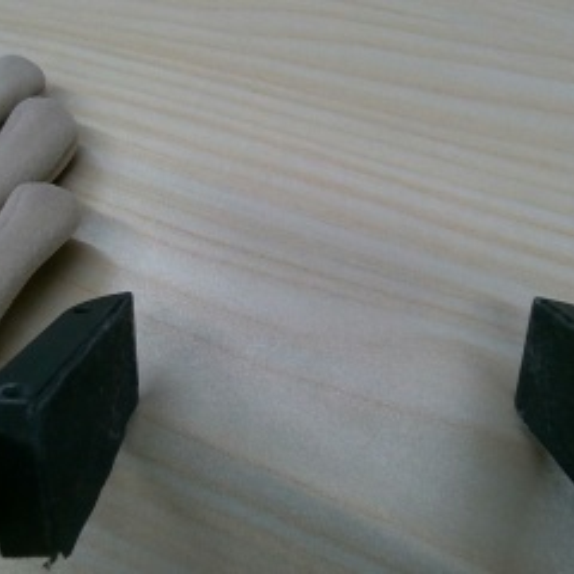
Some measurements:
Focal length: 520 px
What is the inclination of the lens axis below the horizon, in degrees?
62
